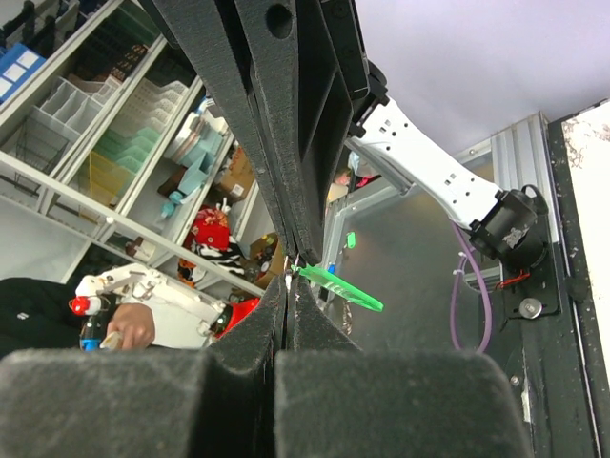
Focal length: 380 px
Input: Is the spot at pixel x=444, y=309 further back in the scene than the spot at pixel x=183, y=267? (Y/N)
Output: N
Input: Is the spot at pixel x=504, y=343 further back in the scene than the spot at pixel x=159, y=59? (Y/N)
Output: N
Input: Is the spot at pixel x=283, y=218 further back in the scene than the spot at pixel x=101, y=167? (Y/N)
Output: N
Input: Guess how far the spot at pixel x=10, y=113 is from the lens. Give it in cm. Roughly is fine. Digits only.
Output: 169
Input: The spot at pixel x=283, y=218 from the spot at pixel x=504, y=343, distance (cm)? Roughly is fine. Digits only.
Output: 51
